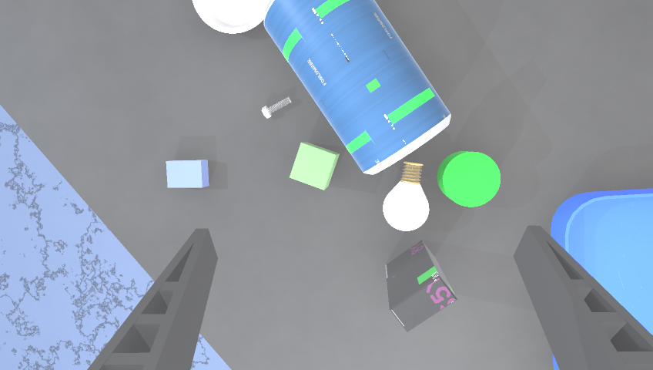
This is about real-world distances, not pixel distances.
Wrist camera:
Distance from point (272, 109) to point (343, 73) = 3.3 in
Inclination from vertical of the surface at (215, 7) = 89°
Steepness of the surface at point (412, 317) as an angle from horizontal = 0°
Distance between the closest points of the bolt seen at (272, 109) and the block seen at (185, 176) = 2.3 in
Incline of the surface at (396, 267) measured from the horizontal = 90°
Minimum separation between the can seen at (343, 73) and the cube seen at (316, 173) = 0.4 in
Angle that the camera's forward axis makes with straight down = 9°
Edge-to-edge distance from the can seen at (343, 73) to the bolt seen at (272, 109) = 0.9 in
